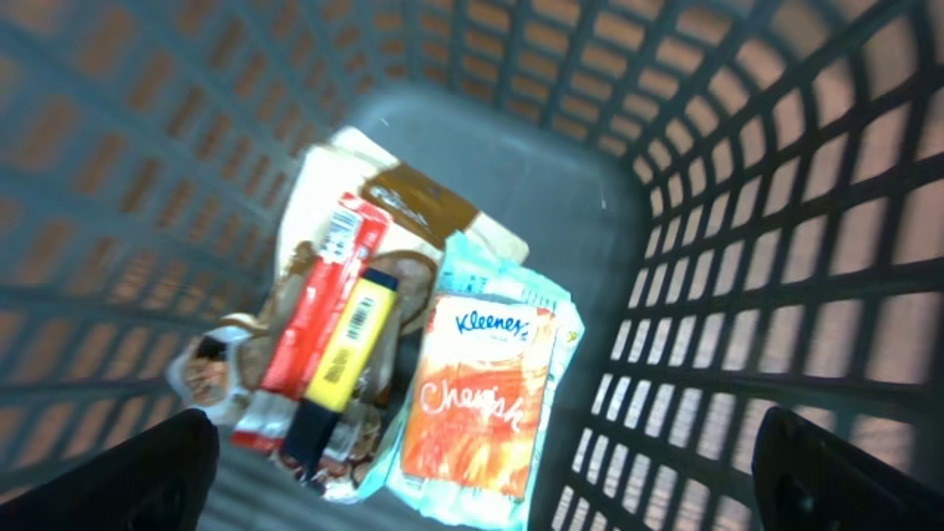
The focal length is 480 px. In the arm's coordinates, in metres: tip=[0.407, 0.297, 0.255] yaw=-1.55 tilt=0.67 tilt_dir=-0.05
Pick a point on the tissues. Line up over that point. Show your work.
Tissues: pixel (480, 391)
Where the gripper would land: (457, 403)
Offset right in the picture: about 0.009 m
Offset up in the picture: about 0.005 m
Picture right, in the arm's axes = (cos(yaw), sin(yaw)) = (cos(-1.55), sin(-1.55)) = (0.021, -1.000)
Picture up, in the arm's axes = (-sin(yaw), cos(yaw)) = (1.000, 0.021)
Move = offset right * picture right + offset up * picture up = 0.009 * (0.021, -1.000) + 0.005 * (1.000, 0.021) = (0.005, -0.009) m
Goal = tip + move = (0.407, 0.297) + (0.005, -0.009) = (0.412, 0.288) m
Length of the move = sqrt(0.005^2 + (-0.009)^2) = 0.010 m
Lined up before moving (within 0.02 m)? 0.010 < 0.02, so yes
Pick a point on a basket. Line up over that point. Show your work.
Basket: pixel (738, 176)
Where the gripper would land: (457, 403)
Offset right in the picture: about 0.141 m
Offset up in the picture: about 0.110 m
Picture right, in the arm's axes = (cos(yaw), sin(yaw)) = (cos(-1.55), sin(-1.55)) = (0.021, -1.000)
Picture up, in the arm's axes = (-sin(yaw), cos(yaw)) = (1.000, 0.021)
Move = offset right * picture right + offset up * picture up = 0.141 * (0.021, -1.000) + 0.110 * (1.000, 0.021) = (0.113, -0.139) m
Goal = tip + move = (0.407, 0.297) + (0.113, -0.139) = (0.520, 0.158) m
Length of the move = sqrt(0.113^2 + (-0.139)^2) = 0.179 m
Lined up before moving (within 0.02 m)? 0.179 >= 0.02, so no
